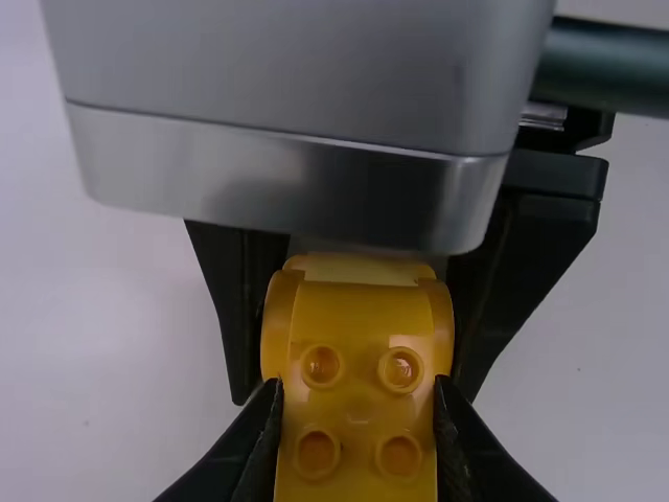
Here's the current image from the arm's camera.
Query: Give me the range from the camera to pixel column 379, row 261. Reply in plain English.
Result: Looks like 116 mm.
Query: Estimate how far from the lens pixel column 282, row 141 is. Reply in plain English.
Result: That's 46 mm.
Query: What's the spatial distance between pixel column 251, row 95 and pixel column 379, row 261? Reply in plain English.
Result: Roughly 76 mm in a straight line.
